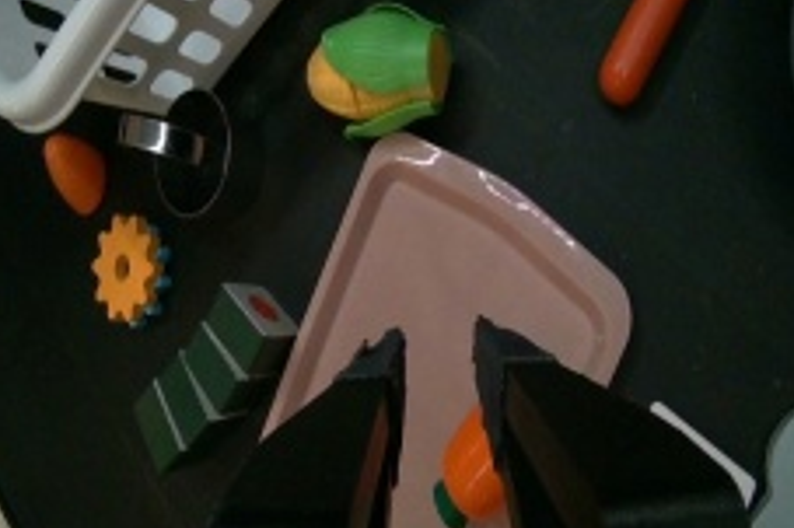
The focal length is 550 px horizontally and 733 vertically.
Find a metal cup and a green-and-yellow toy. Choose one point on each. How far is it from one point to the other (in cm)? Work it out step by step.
Metal cup: pixel (173, 148), depth ≈ 29.7 cm
Green-and-yellow toy: pixel (379, 71), depth ≈ 27.7 cm
Difference in the image plane ≈ 11.6 cm
Depth difference = 29.7 - 27.7 = 2.0 cm
Straight-line distance = √(difference in the image plane² + depth difference²) = √(11.6² + 2.0²) = 11.8 cm
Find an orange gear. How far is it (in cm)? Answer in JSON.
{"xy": [127, 267], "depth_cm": 39.2}
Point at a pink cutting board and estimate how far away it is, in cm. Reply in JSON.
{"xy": [491, 277], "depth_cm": 28.8}
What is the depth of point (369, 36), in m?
0.277
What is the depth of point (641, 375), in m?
0.256
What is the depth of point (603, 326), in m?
0.257
